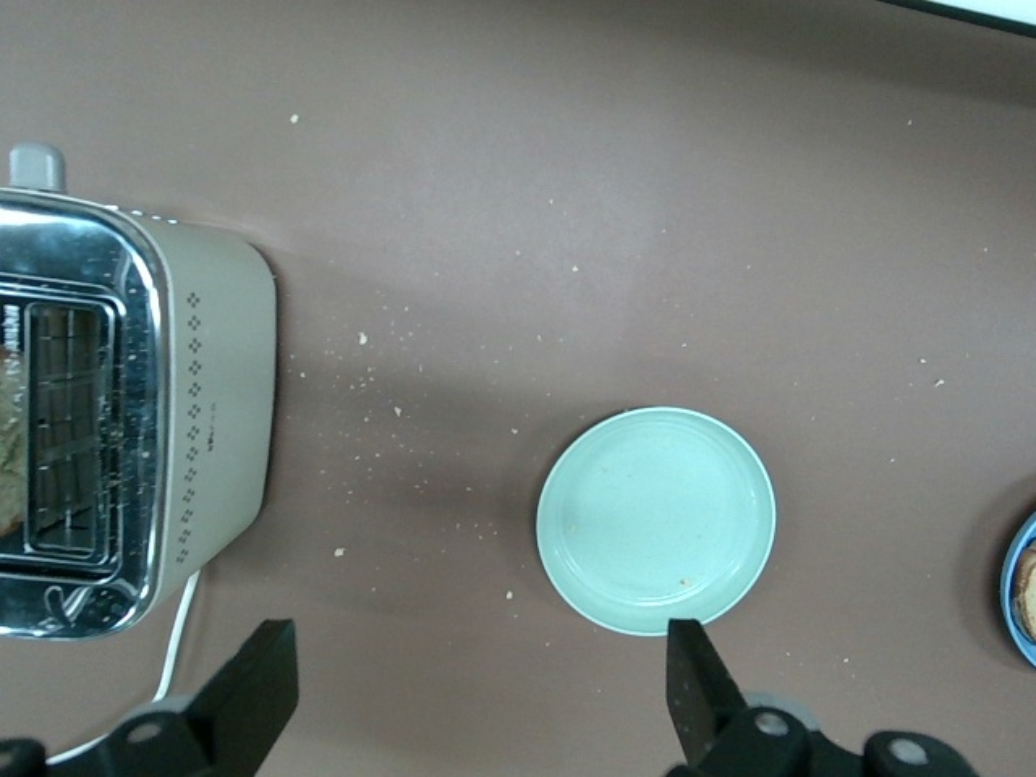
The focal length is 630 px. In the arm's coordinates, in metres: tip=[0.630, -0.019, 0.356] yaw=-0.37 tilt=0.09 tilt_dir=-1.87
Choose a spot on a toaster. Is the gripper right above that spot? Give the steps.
Toaster: pixel (138, 347)
Going straight down, the gripper lands at: (508, 393)
Error right in the picture ≈ -0.190 m
Error up in the picture ≈ 0.061 m
Picture right, in the arm's axes = (cos(yaw), sin(yaw)) = (cos(-0.37), sin(-0.37)) = (0.932, -0.362)
Picture up, in the arm's axes = (-sin(yaw), cos(yaw)) = (0.362, 0.932)
Move = error right × picture right + error up × picture up = -0.190 × (0.932, -0.362) + 0.061 × (0.362, 0.932) = (-0.155, 0.126) m
New position = tip + move = (0.630, -0.019) + (-0.155, 0.126) = (0.475, 0.107) m
Length of the move = √((-0.155)² + 0.126²) = 0.200 m
Lined up (within 0.02 m)? 0.200 ≥ 0.02, so no
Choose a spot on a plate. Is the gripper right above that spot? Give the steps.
Plate: pixel (656, 518)
Going straight down, the gripper lands at: (508, 393)
Error right in the picture ≈ 0.124 m
Error up in the picture ≈ -0.110 m
Picture right, in the arm's axes = (cos(yaw), sin(yaw)) = (cos(-0.37), sin(-0.37)) = (0.932, -0.362)
Picture up, in the arm's axes = (-sin(yaw), cos(yaw)) = (0.362, 0.932)
Move = error right × picture right + error up × picture up = 0.124 × (0.932, -0.362) + (-0.110) × (0.362, 0.932) = (0.076, -0.147) m
New position = tip + move = (0.630, -0.019) + (0.076, -0.147) = (0.706, -0.166) m
Length of the move = √(0.076² + (-0.147)²) = 0.165 m
Lined up (within 0.02 m)? 0.165 ≥ 0.02, so no
